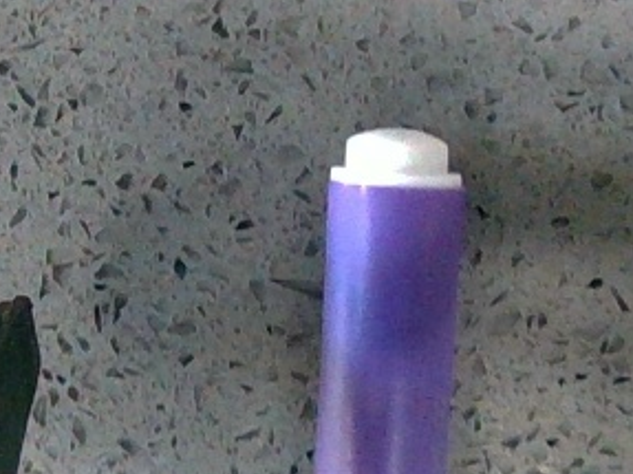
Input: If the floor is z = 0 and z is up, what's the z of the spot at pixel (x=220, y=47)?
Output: about 0.0 cm
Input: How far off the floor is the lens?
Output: about 10.7 cm
